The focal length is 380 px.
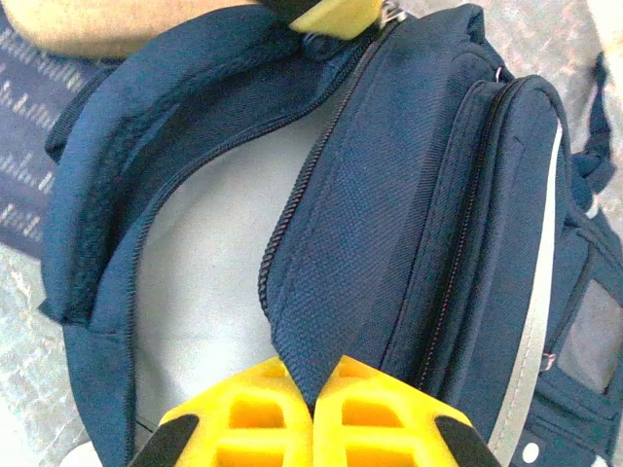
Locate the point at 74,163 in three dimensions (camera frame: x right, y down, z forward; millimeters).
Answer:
(-84, -23, 131)

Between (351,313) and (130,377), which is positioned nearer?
(351,313)

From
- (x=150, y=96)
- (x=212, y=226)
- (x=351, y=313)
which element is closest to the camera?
(x=351, y=313)

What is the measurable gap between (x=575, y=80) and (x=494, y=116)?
1.244 ft

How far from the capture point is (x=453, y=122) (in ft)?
0.500

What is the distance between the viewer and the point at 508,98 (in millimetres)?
159

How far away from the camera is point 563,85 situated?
42.5cm

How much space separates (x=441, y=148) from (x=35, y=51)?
0.242 m

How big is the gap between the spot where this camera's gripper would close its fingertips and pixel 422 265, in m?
0.064

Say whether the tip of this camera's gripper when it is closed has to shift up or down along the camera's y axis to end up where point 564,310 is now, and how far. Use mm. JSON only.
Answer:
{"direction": "down", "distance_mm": 26}

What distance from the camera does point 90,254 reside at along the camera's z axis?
138 millimetres

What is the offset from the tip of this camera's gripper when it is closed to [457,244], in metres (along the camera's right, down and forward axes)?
(0.054, -0.030, 0.053)

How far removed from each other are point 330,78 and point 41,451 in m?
0.249

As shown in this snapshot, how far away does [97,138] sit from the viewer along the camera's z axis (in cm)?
12.9

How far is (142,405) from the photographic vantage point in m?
0.156

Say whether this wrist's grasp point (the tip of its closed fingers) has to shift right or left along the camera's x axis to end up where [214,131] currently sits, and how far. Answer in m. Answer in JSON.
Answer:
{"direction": "left", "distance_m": 0.038}

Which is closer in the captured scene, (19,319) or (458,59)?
(458,59)

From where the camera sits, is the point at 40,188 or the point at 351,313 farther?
the point at 40,188

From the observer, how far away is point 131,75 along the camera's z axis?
0.427 feet

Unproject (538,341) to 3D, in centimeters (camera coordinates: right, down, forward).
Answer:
(9.0, 4.5, 15.2)

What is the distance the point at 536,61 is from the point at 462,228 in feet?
1.213

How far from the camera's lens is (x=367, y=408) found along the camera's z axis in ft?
0.235

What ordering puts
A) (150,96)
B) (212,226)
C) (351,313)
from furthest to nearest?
(212,226) → (150,96) → (351,313)

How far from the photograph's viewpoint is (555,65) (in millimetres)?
423

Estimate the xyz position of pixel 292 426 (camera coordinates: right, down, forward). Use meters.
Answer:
(-0.004, 0.032, 0.062)

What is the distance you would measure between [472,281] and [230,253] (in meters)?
0.094

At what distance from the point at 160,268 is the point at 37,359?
0.427 ft
